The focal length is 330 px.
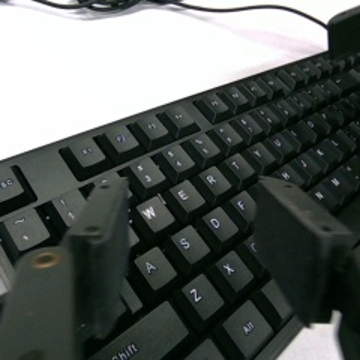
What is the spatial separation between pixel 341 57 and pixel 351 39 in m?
0.01

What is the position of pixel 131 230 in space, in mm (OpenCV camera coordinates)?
(-20, 20, 132)

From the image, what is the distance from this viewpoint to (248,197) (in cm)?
16.3

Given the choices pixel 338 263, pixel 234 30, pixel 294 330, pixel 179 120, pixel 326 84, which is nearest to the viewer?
pixel 338 263

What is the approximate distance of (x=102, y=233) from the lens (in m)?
0.07

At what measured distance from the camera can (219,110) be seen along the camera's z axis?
0.19 metres

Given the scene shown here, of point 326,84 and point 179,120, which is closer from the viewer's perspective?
point 179,120

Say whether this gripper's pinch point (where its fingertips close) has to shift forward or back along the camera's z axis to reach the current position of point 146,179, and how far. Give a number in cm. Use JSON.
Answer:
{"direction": "forward", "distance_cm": 3.4}

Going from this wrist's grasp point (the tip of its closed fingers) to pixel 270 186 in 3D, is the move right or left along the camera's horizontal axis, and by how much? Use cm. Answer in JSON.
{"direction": "right", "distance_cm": 2.1}

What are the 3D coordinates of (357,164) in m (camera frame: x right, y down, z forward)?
(0.111, -0.010, 0.208)

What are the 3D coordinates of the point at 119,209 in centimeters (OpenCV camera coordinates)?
(-1.6, 0.8, 8.5)

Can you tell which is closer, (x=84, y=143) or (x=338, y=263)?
(x=338, y=263)

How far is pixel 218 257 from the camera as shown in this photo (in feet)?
0.47

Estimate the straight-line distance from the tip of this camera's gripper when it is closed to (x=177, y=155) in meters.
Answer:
0.05

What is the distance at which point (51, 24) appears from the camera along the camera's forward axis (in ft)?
0.75

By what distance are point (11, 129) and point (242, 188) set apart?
0.12 meters

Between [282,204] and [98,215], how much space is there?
4.7cm

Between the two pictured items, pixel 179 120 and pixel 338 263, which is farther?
pixel 179 120

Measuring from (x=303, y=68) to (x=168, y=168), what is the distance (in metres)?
0.16

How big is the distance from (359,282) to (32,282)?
0.205 feet

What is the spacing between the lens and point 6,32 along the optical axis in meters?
0.21

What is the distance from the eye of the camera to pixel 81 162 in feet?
0.46

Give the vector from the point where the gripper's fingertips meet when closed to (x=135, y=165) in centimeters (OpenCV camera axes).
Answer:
(-2.5, -1.4, 3.6)

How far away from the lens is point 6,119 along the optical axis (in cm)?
17.0

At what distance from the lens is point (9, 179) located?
0.13 metres

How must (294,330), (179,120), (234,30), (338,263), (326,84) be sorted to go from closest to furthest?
(338,263) < (294,330) < (179,120) < (326,84) < (234,30)

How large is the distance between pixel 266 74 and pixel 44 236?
0.19 m
